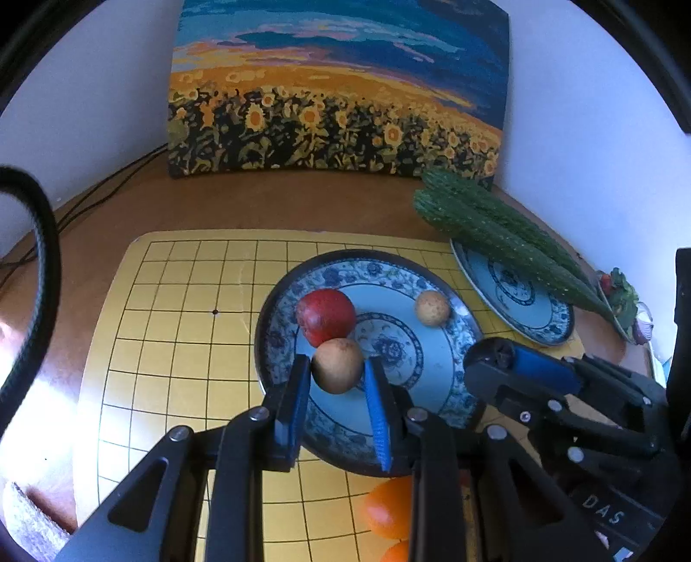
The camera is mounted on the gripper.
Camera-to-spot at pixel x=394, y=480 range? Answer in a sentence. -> It's roughly 3.8 in from the lens.
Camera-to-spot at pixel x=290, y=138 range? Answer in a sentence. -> It's roughly 10.4 in from the lens.
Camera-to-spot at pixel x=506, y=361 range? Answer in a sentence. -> It's roughly 4.3 in from the lens.
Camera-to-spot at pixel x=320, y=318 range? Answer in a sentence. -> It's roughly 5.3 in from the lens.
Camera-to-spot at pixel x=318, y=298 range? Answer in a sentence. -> It's roughly 5.4 in from the lens.
